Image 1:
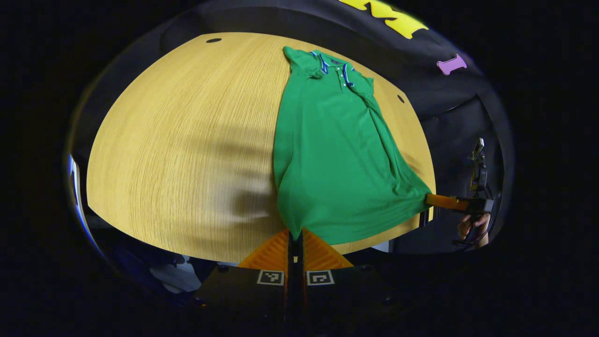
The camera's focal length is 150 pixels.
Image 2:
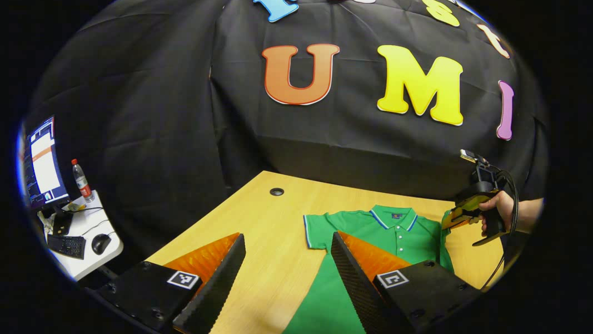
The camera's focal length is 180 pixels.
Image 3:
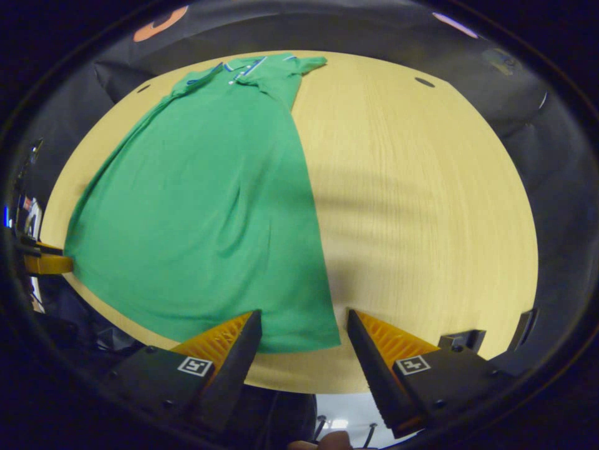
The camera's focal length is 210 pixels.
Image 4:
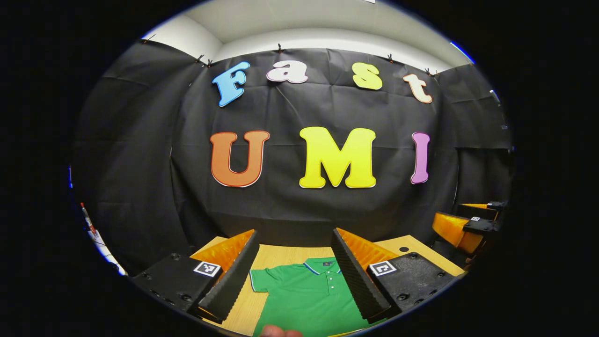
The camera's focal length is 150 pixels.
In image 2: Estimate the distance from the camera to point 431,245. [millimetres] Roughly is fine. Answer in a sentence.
The camera is separated from point 431,245 by 333 millimetres.
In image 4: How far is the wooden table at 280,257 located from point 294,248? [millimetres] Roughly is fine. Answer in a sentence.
Taking depth into account, the wooden table at 280,257 and point 294,248 are 92 millimetres apart.
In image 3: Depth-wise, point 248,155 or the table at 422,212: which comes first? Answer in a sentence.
Comparing how far point 248,155 and the table at 422,212 are from the camera, the nearer is the table at 422,212.
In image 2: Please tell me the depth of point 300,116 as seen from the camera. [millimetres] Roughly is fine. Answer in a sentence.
Relative to the camera, point 300,116 sits at a depth of 631 millimetres.
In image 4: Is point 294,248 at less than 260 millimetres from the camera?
No
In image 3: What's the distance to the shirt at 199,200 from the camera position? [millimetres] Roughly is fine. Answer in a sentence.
The image puts the shirt at 199,200 at a depth of 166 millimetres.
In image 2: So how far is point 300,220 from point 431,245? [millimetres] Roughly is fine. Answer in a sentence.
The distance from point 300,220 to point 431,245 is 394 millimetres.
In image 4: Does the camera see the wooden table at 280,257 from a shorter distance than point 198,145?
Yes
